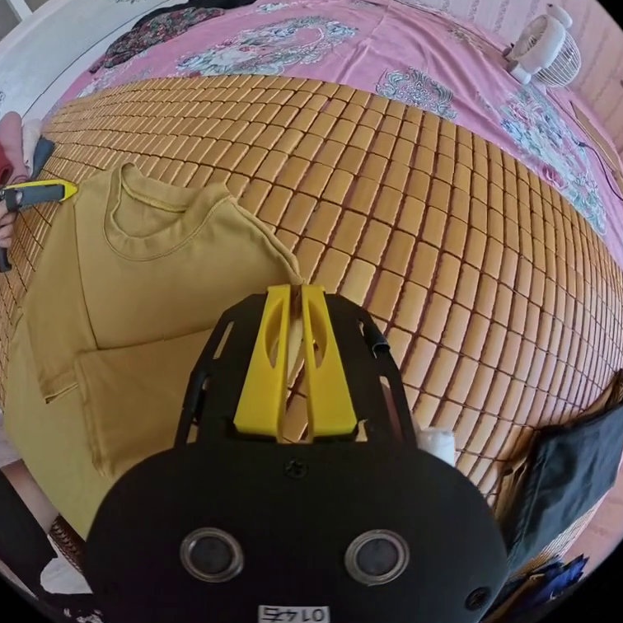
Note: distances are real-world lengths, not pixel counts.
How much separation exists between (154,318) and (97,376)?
0.100m

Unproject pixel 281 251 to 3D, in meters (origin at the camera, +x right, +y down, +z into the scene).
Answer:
(-0.023, -0.046, 0.173)

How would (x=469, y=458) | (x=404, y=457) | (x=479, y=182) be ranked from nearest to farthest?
(x=404, y=457) < (x=469, y=458) < (x=479, y=182)

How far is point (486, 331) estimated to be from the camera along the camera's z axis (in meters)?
0.164

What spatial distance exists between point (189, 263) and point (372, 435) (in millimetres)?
187

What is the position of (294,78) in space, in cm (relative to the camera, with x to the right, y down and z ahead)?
(-1.7, -30.5, 20.6)

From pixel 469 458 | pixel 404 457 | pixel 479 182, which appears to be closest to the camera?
pixel 404 457

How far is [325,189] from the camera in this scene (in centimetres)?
18.1

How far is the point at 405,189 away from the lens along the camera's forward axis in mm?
180

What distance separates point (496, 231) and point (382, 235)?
123 mm

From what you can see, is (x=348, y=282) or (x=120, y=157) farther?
(x=120, y=157)

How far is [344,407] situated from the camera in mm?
66

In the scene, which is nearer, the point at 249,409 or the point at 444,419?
the point at 249,409

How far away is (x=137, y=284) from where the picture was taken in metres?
0.178

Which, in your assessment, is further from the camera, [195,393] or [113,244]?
[113,244]

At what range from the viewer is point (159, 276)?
17.8 centimetres

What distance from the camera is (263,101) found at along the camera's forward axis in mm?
200

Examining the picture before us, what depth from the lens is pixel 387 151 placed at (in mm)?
186

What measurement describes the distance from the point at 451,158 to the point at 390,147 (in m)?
0.070

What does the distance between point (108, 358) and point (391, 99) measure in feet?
1.418

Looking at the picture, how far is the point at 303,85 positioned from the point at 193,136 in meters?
0.155

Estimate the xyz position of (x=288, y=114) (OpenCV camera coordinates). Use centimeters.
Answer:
(-2.2, -21.3, 19.4)

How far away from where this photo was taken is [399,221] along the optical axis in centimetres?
17.5
